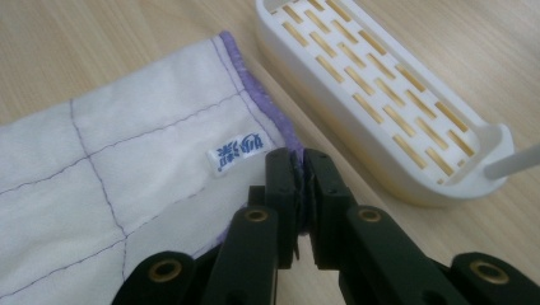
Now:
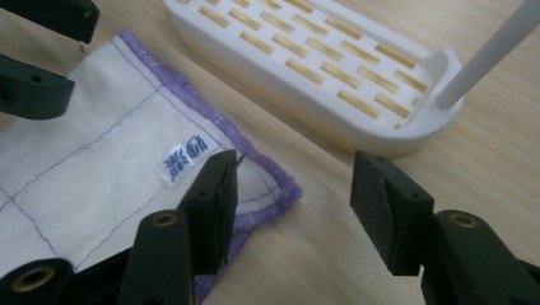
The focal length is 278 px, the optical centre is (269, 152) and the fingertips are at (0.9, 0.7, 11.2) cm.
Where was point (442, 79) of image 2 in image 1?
[493, 152]
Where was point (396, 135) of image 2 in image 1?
[442, 190]
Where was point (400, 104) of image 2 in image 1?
[447, 162]
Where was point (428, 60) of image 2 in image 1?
[481, 129]
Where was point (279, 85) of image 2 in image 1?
[344, 115]
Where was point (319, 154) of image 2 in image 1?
[361, 185]
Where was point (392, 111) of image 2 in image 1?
[438, 166]
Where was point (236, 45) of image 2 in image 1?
[312, 66]
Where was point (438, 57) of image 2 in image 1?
[492, 130]
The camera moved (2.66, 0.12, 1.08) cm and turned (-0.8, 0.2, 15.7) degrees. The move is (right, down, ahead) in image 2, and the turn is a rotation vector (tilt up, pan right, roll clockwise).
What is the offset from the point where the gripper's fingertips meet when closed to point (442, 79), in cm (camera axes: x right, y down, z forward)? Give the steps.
Match in image 1: (493, 152)
Lens distortion: small
With the camera's turn undone = (493, 152) rotated by (0.8, -0.2, -15.7) degrees = (483, 88)
Shift in x = 483 - 442 = 41 px
Pixels from centre = 483 - 269 = 214 px
Depth = (focal length × move right - pixels from centre × move ahead) / shift = (278 × 2.66 - 214 × 1.08) / 41 = (739.48 - 231.12) / 41 = 508.36 / 41 = 12.4 cm
Right of the camera = (x - centre x) × depth / focal length = (442 - 269) × 12.4 / 278 = 7.7 cm
Down from the camera = (y - centre y) × depth / focal length = (79 - 152) × 12.4 / 278 = -3.3 cm
Offset = (right, down, depth) - fingertips = (7.7, -3.3, 12.4) - (0.9, 0.7, 11.2) = (6.8, -4.0, 1.2) cm
If I closed now, would that point be between the fingertips? no
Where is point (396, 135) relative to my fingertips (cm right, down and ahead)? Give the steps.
Match in image 1: (442, 190)
Lens distortion: small
With the camera's turn undone = (442, 190) rotated by (0.8, -0.2, -15.7) degrees = (444, 138)
Shift in x = 444 - 396 = 48 px
Pixels from centre = 444 - 269 = 175 px
Depth = (focal length × move right - pixels from centre × move ahead) / shift = (278 × 2.66 - 175 × 1.08) / 48 = (739.48 - 189) / 48 = 550.48 / 48 = 11.5 cm
Right of the camera = (x - centre x) × depth / focal length = (396 - 269) × 11.5 / 278 = 5.3 cm
Down from the camera = (y - centre y) × depth / focal length = (135 - 152) × 11.5 / 278 = -0.7 cm
Offset = (right, down, depth) - fingertips = (5.3, -0.7, 11.5) - (0.9, 0.7, 11.2) = (4.4, -1.4, 0.3) cm
If I closed now, would that point be between the fingertips? maybe
